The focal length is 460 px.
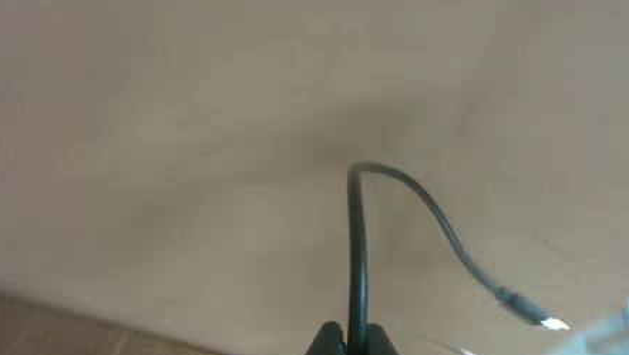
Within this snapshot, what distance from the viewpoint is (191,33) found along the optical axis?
17.7cm

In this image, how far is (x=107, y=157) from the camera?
0.757 feet

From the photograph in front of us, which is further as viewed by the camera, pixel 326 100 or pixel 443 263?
pixel 443 263

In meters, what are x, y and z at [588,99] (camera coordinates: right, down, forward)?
(0.106, -0.030, 0.169)

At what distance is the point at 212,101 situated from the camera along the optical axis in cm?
19.8

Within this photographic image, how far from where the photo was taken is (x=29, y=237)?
28.8 cm

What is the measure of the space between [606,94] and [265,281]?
0.207 m

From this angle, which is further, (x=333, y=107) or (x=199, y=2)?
(x=333, y=107)

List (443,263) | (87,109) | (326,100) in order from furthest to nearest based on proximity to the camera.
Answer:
(443,263) → (87,109) → (326,100)

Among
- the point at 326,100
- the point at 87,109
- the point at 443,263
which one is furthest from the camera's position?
the point at 443,263

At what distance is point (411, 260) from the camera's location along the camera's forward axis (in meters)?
0.250

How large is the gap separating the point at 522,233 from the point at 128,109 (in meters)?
0.193

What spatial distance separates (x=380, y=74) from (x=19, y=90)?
157 mm

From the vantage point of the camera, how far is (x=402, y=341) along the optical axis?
0.306 m

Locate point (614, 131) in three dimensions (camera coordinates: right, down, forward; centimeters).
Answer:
(12.2, -1.8, 17.6)

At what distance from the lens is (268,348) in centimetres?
34.6

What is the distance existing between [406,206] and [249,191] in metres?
0.077

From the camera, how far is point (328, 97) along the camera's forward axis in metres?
0.187

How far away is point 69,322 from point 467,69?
0.339 metres

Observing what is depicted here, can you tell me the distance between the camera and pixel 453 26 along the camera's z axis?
0.159 metres

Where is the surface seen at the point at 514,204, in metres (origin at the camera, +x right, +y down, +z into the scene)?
(0.094, 0.013, 0.210)

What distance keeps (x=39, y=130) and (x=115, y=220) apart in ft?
0.208

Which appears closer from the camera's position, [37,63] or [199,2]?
[199,2]
